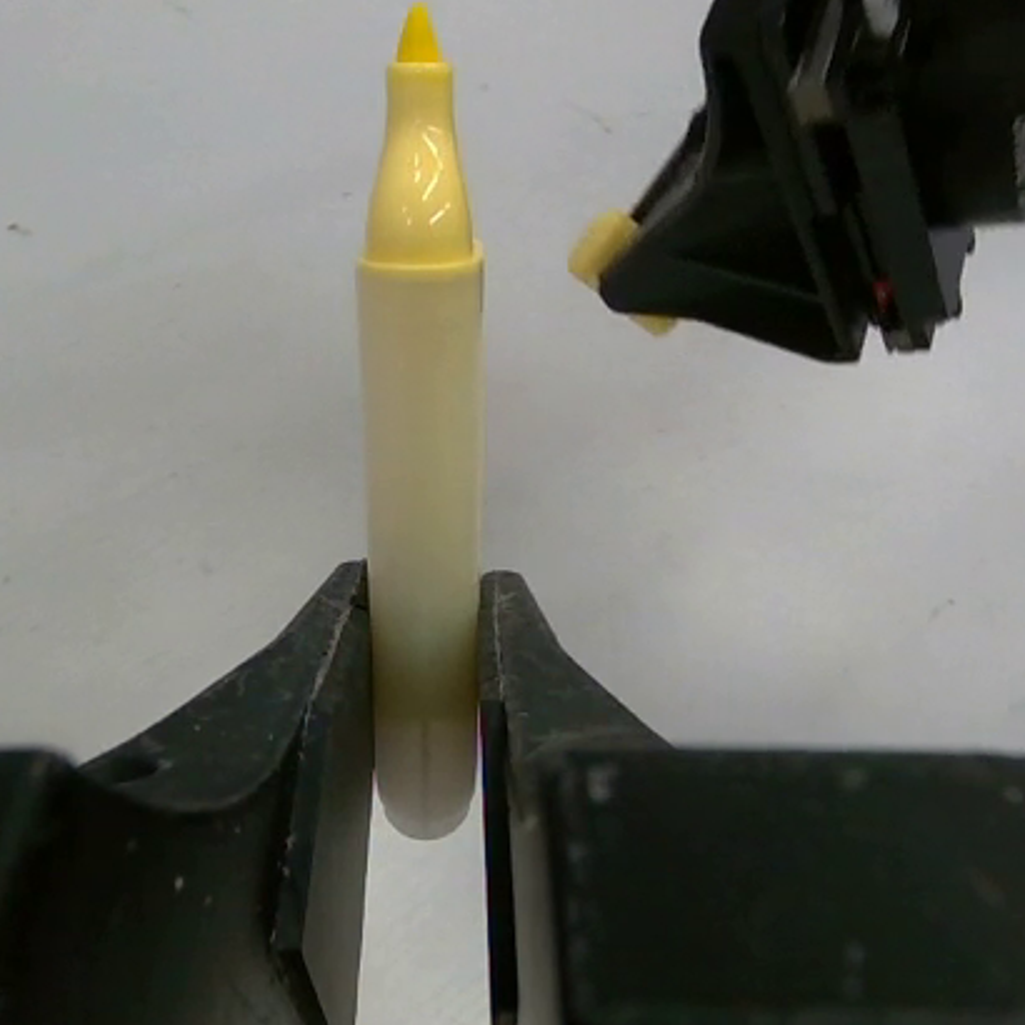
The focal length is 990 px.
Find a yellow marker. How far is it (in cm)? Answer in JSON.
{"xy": [423, 253], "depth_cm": 10.4}
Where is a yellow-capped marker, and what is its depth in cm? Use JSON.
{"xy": [613, 233], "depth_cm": 29.4}
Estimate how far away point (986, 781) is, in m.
0.034
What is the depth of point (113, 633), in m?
0.350
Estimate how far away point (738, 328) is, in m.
0.273
